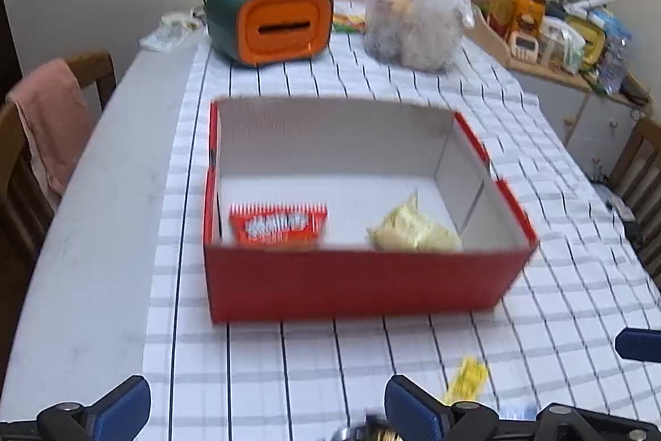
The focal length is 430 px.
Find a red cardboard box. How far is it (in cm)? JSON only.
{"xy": [358, 282], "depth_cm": 33.3}
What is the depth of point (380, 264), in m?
0.312
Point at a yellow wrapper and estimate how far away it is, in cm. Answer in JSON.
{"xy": [467, 376], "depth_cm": 33.8}
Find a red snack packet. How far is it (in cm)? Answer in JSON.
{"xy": [278, 225], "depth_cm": 41.3}
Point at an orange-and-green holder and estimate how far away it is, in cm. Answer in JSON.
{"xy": [272, 29], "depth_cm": 63.7}
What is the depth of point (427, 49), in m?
0.680
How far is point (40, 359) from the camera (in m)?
0.351
